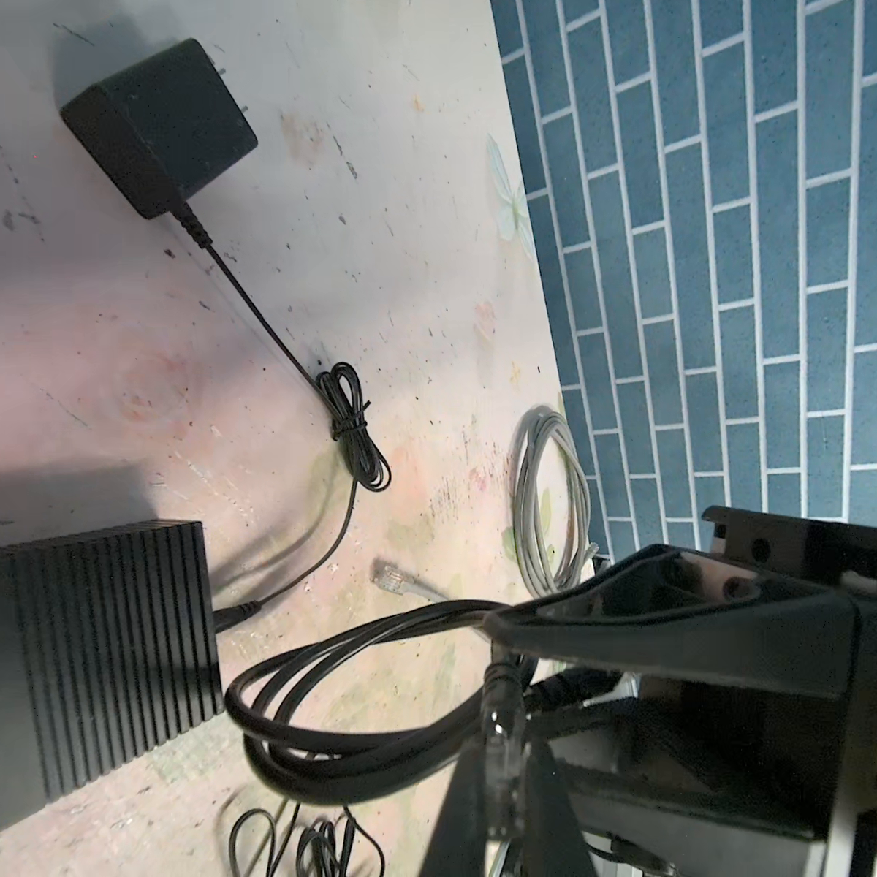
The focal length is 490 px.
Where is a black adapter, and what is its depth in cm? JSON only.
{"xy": [161, 126], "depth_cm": 16.6}
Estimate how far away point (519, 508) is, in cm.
45.3
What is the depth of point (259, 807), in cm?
21.7
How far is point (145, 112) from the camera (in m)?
0.162
